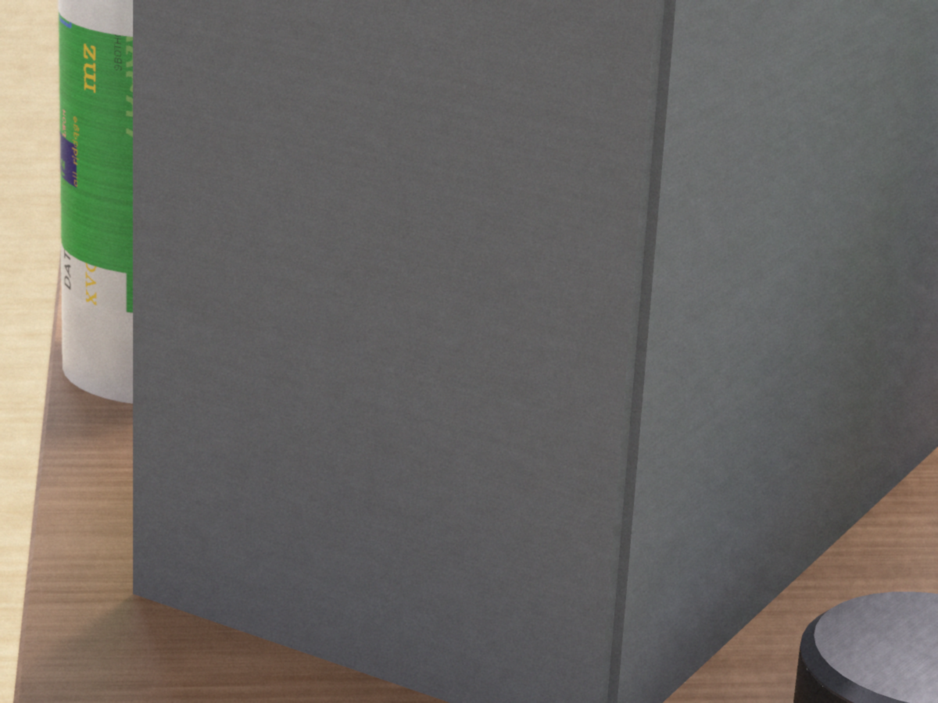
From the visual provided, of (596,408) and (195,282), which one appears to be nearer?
(596,408)

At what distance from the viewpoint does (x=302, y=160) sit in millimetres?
770

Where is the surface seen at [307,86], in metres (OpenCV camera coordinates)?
(-0.050, -0.082, 0.761)

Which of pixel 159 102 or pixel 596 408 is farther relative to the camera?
pixel 159 102

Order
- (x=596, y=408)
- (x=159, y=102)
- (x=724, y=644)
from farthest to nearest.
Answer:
1. (x=724, y=644)
2. (x=159, y=102)
3. (x=596, y=408)

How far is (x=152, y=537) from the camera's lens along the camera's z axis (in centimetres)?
85.1

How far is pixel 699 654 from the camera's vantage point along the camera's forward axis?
0.832m

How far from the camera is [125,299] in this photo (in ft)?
3.287

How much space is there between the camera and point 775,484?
33.77 inches

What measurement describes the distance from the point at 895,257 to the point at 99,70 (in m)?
0.317

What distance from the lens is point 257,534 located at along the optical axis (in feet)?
2.710

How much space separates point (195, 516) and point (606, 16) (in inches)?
9.56

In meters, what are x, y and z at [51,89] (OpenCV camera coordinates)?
(-0.741, -0.466, 4.396)

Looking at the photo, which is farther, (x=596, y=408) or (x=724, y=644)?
(x=724, y=644)

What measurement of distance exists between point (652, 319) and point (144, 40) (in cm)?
18.9

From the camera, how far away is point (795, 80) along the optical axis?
0.786 metres

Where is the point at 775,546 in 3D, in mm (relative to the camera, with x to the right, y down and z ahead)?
(108, 69, 874)

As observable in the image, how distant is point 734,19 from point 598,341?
4.08 inches

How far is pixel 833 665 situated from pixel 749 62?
0.618 ft

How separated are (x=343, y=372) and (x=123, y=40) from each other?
236 mm

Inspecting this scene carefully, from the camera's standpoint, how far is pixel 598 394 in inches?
29.14

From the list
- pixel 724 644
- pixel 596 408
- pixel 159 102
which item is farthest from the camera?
pixel 724 644

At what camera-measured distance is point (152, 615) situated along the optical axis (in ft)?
2.788
